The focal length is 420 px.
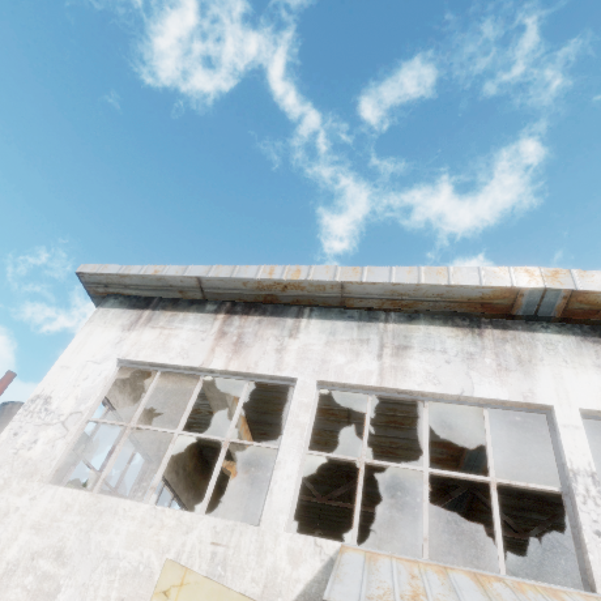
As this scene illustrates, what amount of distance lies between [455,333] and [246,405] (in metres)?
6.64

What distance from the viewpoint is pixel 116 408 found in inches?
386

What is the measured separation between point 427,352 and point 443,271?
171cm

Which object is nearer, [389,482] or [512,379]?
[512,379]

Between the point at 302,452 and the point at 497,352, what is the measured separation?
388 cm

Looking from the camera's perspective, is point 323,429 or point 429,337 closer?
point 429,337

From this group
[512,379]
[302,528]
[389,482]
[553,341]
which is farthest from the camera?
[302,528]

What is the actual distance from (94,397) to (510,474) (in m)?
11.3

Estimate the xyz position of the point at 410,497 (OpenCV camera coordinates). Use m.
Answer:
(3.83, 6.91, 14.16)

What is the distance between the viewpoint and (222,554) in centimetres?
527

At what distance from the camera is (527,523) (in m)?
13.7

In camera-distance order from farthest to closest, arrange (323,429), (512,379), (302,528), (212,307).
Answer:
(302,528), (323,429), (212,307), (512,379)

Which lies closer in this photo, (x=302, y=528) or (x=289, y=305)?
(x=289, y=305)

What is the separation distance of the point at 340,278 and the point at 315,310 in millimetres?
848

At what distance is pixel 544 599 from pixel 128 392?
921cm

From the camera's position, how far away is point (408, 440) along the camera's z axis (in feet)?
38.7

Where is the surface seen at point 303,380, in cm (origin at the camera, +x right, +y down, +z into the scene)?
(4, 147, 737)

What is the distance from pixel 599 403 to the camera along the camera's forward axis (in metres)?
6.55

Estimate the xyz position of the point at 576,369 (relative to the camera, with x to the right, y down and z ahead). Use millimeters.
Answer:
(4570, 1181, 7063)

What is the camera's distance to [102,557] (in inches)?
211

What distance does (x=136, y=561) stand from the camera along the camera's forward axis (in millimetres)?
5292

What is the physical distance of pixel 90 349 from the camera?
8.48 m

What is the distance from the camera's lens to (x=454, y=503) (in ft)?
45.6
